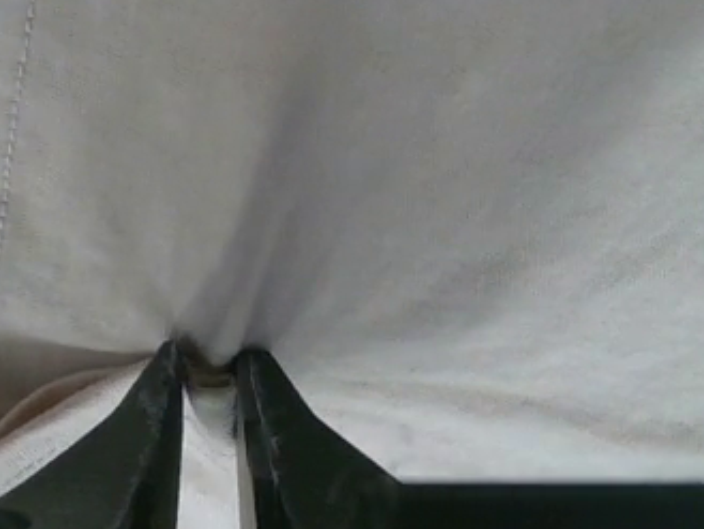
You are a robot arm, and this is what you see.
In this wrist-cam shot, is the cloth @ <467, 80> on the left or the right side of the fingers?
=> right
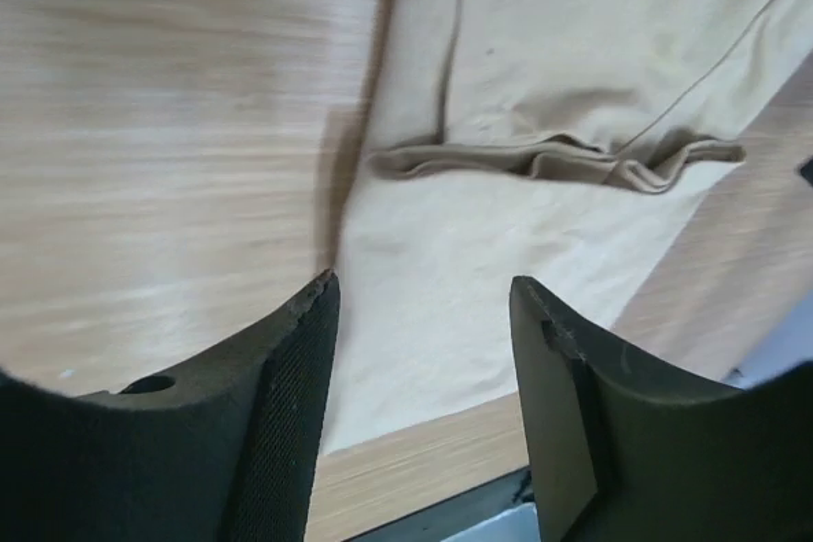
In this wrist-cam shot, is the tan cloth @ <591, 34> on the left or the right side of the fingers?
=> right
